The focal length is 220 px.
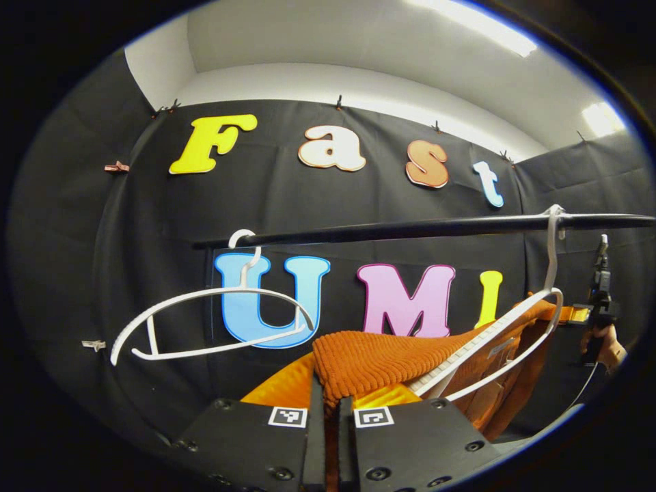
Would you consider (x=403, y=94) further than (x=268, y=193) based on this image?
Yes

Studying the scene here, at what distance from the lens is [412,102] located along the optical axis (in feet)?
3.835

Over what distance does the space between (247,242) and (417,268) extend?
1.809 feet

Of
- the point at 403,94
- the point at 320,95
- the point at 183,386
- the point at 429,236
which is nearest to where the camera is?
the point at 429,236

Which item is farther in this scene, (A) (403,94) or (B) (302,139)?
(A) (403,94)

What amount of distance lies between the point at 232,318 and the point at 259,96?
107.4cm

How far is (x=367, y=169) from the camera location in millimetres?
715

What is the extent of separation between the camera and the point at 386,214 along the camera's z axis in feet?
2.250

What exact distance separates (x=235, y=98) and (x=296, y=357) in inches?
48.56

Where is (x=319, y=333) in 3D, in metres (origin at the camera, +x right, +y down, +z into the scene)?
(-0.025, 0.281, 0.575)

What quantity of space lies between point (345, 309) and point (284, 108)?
90.0 cm

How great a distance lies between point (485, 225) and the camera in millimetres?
161

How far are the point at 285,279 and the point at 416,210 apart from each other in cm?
50.8

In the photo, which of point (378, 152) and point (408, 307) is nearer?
point (408, 307)

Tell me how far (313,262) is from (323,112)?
27.45 inches

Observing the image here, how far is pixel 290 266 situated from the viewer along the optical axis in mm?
603

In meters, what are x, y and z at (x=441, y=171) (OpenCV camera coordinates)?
(0.467, -0.353, 0.766)

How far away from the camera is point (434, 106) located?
1157 mm

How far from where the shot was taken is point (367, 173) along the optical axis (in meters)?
0.710

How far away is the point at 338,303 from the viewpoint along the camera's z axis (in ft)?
1.973

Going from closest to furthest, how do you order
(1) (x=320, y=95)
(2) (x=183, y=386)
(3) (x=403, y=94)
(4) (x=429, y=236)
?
(4) (x=429, y=236)
(2) (x=183, y=386)
(1) (x=320, y=95)
(3) (x=403, y=94)

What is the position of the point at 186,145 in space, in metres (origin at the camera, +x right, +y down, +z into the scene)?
(-0.550, -0.447, 0.631)

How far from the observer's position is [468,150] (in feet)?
2.709
